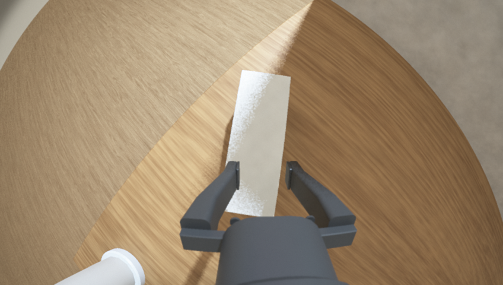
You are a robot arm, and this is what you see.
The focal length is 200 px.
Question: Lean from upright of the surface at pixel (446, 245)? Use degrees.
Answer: 90°

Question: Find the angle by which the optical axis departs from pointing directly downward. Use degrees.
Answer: 10°

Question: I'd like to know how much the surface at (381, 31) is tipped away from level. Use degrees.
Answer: 90°

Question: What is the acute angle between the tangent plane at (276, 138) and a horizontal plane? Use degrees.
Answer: 0°

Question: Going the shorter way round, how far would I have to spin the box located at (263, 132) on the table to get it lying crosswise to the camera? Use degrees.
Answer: 82°

